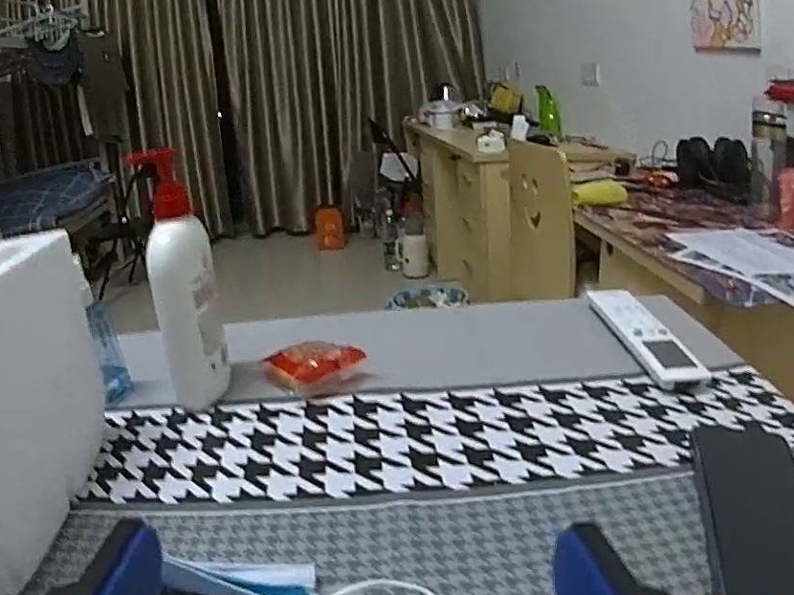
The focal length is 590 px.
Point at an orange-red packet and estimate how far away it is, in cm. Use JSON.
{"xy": [315, 364], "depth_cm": 45.2}
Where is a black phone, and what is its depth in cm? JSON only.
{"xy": [762, 522], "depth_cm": 26.3}
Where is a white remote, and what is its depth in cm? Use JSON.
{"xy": [648, 336], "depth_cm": 46.7}
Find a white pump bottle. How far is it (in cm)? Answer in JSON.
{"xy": [186, 302], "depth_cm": 41.1}
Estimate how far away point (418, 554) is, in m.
0.300
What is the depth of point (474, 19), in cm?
329.0
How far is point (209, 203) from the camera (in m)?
3.808
